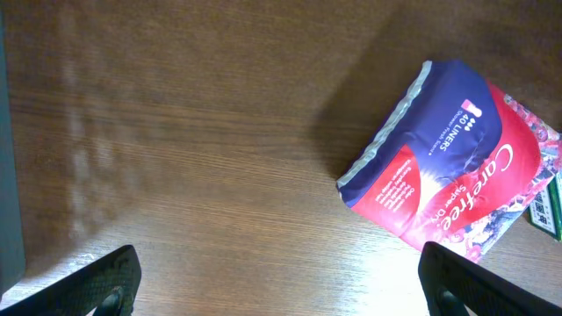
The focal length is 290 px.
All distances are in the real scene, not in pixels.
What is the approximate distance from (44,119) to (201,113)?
0.139 meters

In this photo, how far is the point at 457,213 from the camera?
8.47 inches

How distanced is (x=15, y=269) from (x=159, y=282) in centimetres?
13.3

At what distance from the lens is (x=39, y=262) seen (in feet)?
0.920

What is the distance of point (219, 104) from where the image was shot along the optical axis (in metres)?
0.250

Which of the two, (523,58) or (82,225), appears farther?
(82,225)

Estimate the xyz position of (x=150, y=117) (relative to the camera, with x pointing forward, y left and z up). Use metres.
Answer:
(0.251, 0.116, 0.037)

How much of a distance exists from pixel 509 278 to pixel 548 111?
0.176 m

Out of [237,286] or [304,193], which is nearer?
[304,193]

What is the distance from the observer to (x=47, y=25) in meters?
0.231

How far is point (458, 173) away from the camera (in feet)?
0.683

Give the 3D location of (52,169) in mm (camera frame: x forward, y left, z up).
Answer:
(259, 211, -10)

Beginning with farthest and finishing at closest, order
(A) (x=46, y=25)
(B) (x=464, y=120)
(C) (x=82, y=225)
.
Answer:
1. (C) (x=82, y=225)
2. (A) (x=46, y=25)
3. (B) (x=464, y=120)

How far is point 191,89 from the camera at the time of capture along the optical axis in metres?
0.246

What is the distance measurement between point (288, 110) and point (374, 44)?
92 mm

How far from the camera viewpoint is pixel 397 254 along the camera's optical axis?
0.288m

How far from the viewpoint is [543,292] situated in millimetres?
303

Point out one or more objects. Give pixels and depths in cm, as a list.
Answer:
- Carefree liner pack (457, 167): 20.7 cm
